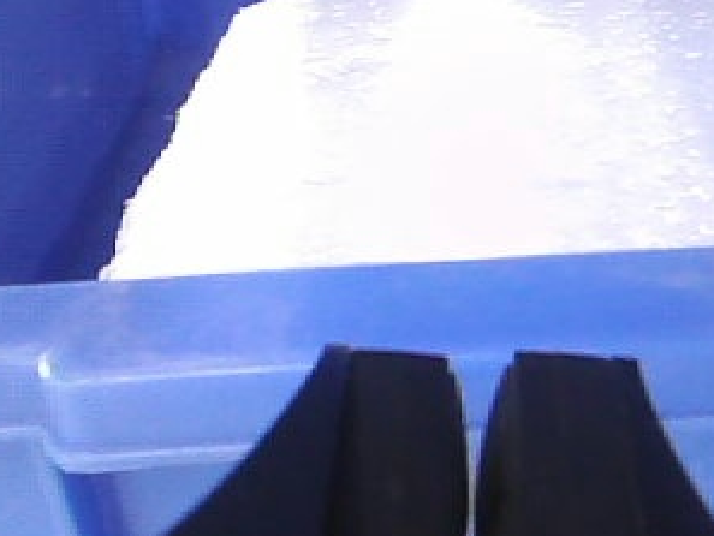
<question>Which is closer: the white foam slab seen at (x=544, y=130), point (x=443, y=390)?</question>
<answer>point (x=443, y=390)</answer>
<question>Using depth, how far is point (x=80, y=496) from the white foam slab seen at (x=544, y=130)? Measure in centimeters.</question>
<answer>24.7</answer>
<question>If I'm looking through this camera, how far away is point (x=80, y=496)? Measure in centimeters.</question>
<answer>18.3</answer>
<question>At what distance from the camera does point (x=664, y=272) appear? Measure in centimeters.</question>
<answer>17.3</answer>
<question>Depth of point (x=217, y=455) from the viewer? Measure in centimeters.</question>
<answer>17.1</answer>
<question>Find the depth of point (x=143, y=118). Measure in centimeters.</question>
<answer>55.4</answer>
